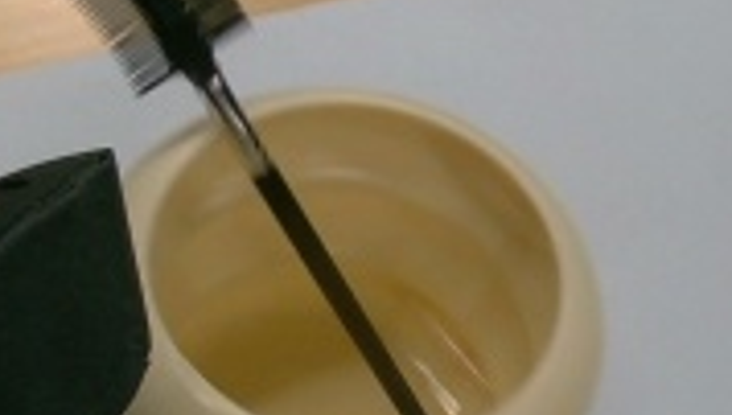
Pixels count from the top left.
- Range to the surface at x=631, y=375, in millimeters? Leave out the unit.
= 276
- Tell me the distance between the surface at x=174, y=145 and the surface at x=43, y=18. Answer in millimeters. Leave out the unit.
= 205
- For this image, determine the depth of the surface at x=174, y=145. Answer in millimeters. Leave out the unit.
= 187
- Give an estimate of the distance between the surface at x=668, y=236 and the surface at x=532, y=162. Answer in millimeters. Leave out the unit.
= 57
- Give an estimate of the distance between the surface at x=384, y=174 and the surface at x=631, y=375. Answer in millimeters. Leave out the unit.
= 122
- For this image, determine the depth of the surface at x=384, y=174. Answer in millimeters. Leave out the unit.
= 209
